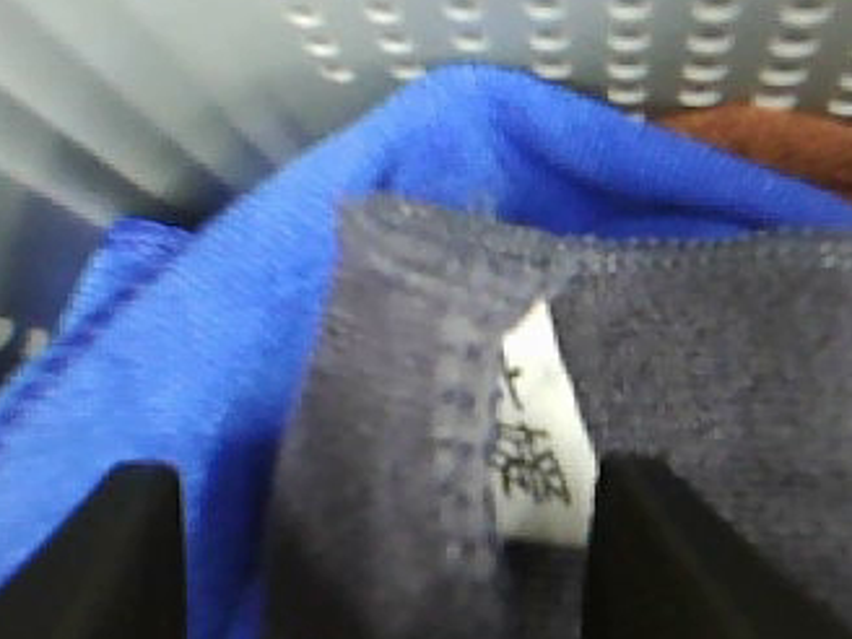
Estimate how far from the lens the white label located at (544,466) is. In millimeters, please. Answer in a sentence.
The white label located at (544,466) sits 142mm from the camera.
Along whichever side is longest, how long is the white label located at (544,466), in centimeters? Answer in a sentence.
Tip to tip, the white label located at (544,466) measures about 2.3cm.
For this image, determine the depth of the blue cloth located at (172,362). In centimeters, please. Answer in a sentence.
Measured from the camera, the blue cloth located at (172,362) is 16.3cm away.
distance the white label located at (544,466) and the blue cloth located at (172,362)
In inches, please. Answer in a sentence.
The Euclidean distance from the white label located at (544,466) to the blue cloth located at (172,362) measures 2.0in.
